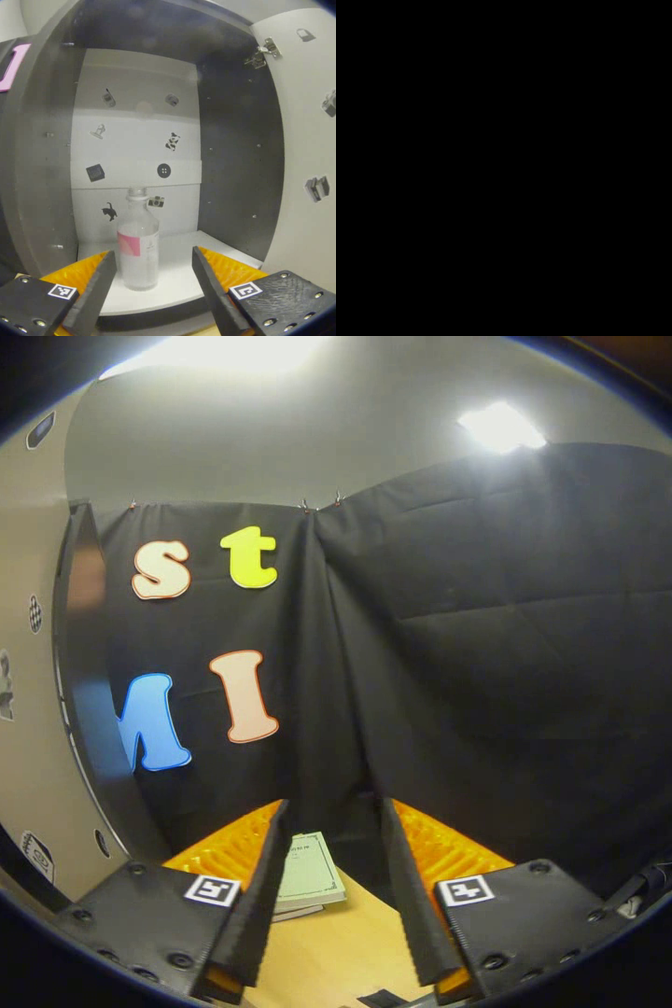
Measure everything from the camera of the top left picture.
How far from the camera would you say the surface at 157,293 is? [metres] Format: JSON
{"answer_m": 0.225}
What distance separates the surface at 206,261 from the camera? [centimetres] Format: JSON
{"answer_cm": 11.9}
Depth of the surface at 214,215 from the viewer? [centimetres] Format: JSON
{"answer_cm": 46.6}
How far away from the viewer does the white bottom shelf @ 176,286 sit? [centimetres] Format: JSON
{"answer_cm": 24.7}
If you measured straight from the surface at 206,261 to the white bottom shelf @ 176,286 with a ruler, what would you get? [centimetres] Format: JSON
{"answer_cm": 20.5}
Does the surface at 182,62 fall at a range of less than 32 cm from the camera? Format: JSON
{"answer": false}
